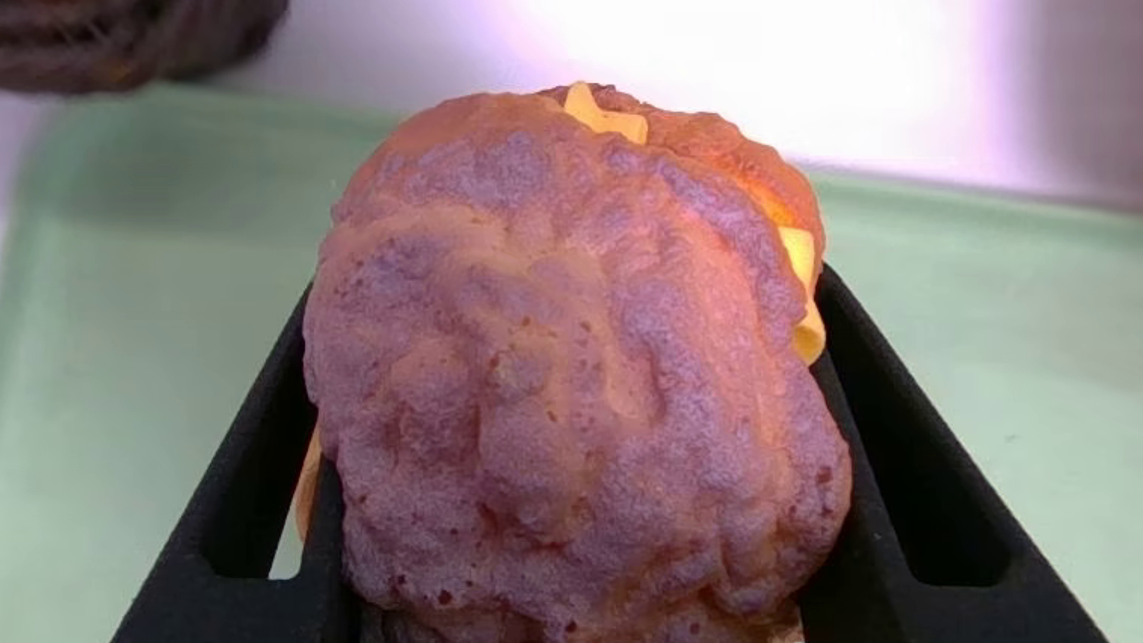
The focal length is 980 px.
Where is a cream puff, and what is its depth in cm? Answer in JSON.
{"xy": [562, 432], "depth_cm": 8.3}
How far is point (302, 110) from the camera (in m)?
0.283
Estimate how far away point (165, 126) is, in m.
0.287
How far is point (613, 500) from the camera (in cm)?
8.3
